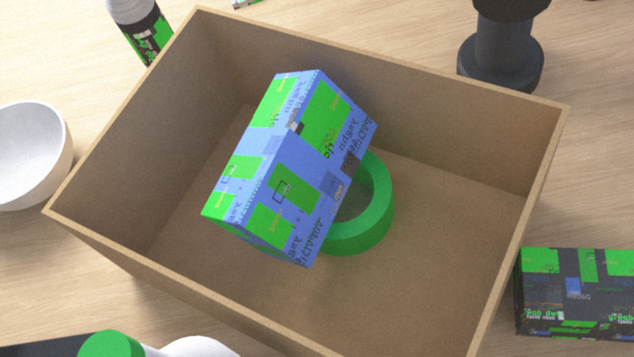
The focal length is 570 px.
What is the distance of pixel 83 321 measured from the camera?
0.631 meters

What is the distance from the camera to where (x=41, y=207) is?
71.8cm

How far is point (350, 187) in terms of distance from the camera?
0.646 metres

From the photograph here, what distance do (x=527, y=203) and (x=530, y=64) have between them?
279mm

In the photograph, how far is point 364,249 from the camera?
60.2 cm

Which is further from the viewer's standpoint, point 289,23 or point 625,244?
point 289,23

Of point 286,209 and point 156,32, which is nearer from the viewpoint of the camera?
point 286,209

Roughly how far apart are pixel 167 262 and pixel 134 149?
0.143m

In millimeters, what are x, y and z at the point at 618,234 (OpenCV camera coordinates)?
(303, 56, 568)

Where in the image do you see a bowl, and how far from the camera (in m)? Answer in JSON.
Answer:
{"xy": [32, 153], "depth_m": 0.756}

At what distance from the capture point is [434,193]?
0.623 metres

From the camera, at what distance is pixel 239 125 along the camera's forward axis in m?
0.718

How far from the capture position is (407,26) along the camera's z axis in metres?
0.748

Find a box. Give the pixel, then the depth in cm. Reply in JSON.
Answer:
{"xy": [291, 167], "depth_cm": 50.4}

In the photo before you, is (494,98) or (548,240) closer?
(494,98)

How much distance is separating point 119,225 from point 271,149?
0.676 feet

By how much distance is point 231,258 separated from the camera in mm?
631

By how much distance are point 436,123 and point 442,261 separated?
0.467 feet

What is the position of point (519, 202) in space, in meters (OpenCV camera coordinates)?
(0.215, 0.026, 0.600)
